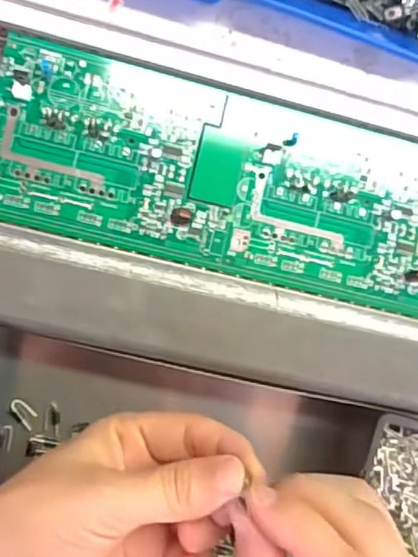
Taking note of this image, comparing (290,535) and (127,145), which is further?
(127,145)

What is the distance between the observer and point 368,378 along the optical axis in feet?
1.06

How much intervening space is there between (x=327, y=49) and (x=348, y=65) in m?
0.01

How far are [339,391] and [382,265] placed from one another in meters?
0.07

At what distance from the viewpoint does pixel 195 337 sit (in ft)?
1.02

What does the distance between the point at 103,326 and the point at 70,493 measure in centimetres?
9.9

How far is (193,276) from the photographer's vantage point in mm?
312

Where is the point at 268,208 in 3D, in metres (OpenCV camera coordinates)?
(0.033, -0.039, 0.324)

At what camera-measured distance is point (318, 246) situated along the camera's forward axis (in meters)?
0.33

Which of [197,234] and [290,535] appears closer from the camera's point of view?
[290,535]

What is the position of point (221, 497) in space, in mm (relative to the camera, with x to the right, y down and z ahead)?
(4, 77, 217)

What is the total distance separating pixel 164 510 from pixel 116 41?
22.5cm

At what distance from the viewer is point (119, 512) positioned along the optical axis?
214 mm

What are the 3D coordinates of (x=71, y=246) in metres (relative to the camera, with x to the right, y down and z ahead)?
(-0.070, -0.017, 0.302)

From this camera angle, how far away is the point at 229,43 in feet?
1.00

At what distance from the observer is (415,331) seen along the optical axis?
12.99 inches

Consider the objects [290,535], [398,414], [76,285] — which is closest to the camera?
[290,535]

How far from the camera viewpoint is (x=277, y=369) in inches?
12.44

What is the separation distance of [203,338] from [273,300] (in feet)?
0.14

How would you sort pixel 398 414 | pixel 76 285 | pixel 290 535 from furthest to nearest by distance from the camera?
pixel 398 414 → pixel 76 285 → pixel 290 535

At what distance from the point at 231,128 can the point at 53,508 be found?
204mm

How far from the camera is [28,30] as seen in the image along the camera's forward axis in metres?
0.30
